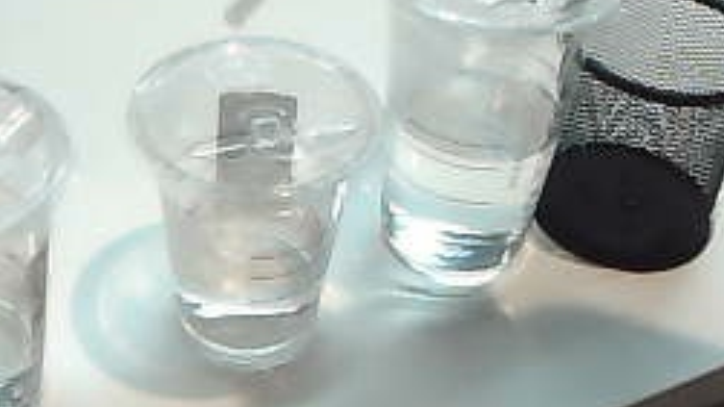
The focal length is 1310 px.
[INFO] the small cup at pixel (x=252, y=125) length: 11.9 cm
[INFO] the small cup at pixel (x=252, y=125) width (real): 7.5 cm
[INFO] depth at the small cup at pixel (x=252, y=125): 48.6 cm
